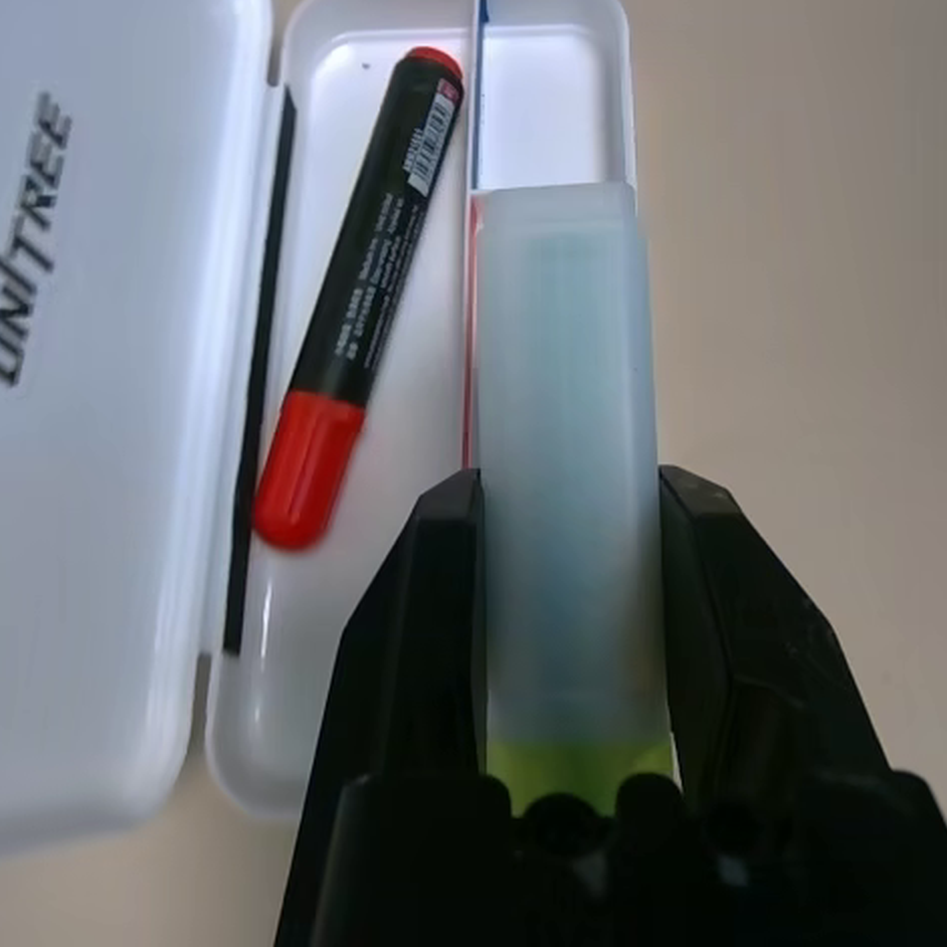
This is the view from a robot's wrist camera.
Query: Which sits closer to the camera, the red marker at x=358, y=326 or the translucent stick at x=559, y=487, in this frame? Reply in plain English.
Result: Between the red marker at x=358, y=326 and the translucent stick at x=559, y=487, the lens is nearest to the translucent stick.
Query: How wide is the red marker at x=358, y=326 where the fingers would close on it, in cm? Reply in plain English.
Result: The real-world width of the red marker at x=358, y=326 is close to 1.7 centimeters.
